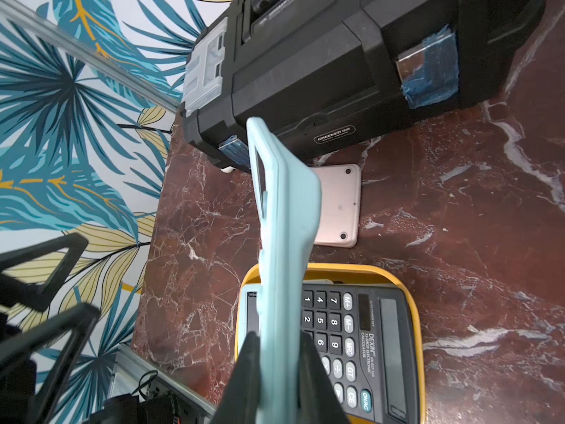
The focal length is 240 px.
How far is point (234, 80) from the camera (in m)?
0.302
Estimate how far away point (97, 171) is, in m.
0.676
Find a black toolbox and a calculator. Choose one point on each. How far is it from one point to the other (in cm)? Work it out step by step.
Black toolbox: at (297, 64), depth ≈ 25.1 cm
Calculator: at (356, 318), depth ≈ 26.2 cm
Gap across the image ≈ 26.3 cm
Depth gap = 26.2 − 25.1 = 1.1 cm
Total distance = √(gap across the image² + depth gap²) = √(26.3² + 1.1²) = 26.3 cm
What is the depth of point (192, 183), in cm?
65.0
